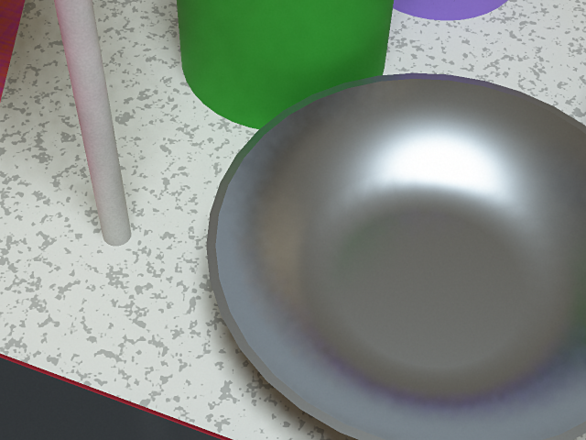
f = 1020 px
Question: Please compute the straight-line distance between point x=145, y=294 and point x=357, y=126. (in cm)
Answer: 10.0 centimeters

Question: Point x=145, y=294 — depth (cm)?
Answer: 35.4 centimeters

Question: how far is the bowl at x=412, y=259 from point x=101, y=41 in real life
(in cm)
Answer: 16.6 centimeters

Question: Find out if the bowl at x=412, y=259 is farther than 20 centimeters from the camera
(yes/no)
Answer: Yes

